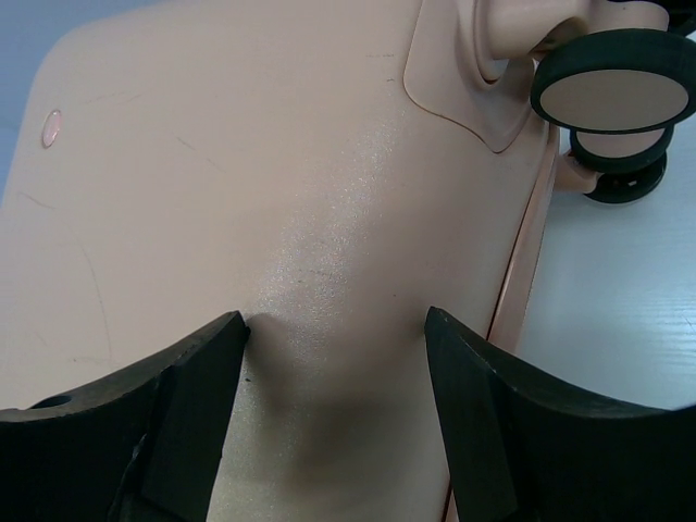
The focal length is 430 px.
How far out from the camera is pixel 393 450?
0.492ft

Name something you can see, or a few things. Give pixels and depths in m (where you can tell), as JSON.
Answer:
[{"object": "shell", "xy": [272, 163], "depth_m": 0.165}, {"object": "wheel", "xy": [614, 92]}]

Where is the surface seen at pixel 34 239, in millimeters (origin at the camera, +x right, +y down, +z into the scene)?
(-168, -13, 226)

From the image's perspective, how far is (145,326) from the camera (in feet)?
0.58

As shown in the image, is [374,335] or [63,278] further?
[63,278]

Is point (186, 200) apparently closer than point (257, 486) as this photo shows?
No

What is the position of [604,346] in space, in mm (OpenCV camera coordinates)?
(167, 54, 281)

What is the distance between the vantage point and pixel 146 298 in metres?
0.18

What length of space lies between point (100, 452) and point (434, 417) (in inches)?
4.64

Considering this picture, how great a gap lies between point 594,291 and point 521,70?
0.17 metres

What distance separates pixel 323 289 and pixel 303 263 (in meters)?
0.01

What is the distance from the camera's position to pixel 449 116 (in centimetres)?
15.4

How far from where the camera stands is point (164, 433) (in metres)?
0.09

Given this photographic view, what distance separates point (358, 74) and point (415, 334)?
9.7 cm

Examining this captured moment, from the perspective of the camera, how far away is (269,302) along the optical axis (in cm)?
15.1

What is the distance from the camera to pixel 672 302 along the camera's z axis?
0.26m

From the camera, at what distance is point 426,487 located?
0.526 ft
